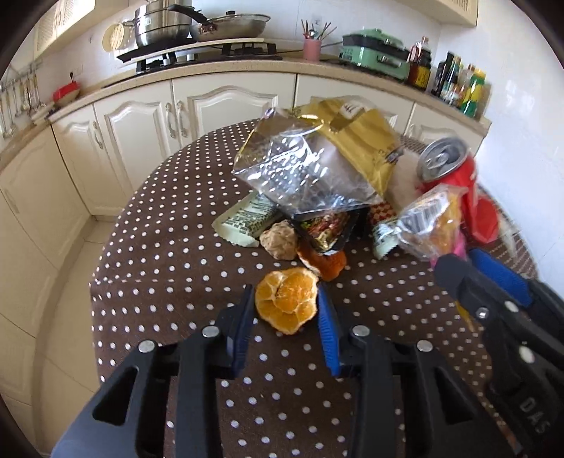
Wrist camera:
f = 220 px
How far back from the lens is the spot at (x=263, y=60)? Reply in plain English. Around 486 millimeters.
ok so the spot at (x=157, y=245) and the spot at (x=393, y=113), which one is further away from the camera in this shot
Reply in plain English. It's the spot at (x=393, y=113).
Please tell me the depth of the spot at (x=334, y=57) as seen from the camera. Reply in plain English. 773 millimeters from the camera.
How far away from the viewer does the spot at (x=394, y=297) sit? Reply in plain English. About 130 millimeters.
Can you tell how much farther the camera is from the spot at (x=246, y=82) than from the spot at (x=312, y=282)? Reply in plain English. About 412 millimeters.
